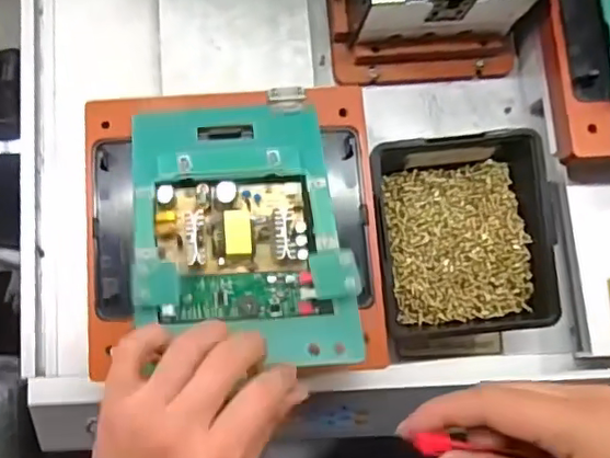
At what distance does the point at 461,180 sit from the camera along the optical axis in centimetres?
49.9

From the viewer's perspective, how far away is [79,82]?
0.50 metres

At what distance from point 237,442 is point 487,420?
117 millimetres

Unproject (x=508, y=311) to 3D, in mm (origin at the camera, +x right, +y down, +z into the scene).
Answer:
(141, 60, 484)

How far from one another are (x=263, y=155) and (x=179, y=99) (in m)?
0.07

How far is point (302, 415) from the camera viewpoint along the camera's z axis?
488 mm

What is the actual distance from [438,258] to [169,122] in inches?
8.54

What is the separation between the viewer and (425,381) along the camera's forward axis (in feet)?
1.65

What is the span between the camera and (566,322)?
51.6cm

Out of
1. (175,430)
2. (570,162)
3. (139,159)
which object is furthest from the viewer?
(570,162)

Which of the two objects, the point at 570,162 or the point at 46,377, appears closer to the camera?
the point at 46,377

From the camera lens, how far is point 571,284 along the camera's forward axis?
0.51 metres

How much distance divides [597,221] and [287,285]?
0.24 metres

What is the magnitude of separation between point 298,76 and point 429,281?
0.607 feet

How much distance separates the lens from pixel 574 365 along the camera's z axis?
511 mm

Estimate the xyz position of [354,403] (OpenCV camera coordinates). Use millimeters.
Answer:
(34, 136, 497)

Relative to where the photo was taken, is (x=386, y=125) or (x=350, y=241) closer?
(x=350, y=241)

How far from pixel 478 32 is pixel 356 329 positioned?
0.28 metres

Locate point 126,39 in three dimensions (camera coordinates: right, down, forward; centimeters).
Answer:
(-15.1, -15.8, 51.3)

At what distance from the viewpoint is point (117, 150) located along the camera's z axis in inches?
16.98

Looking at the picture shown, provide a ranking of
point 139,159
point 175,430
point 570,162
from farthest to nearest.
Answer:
point 570,162, point 139,159, point 175,430

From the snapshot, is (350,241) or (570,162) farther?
(570,162)

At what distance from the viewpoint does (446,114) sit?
21.21 inches
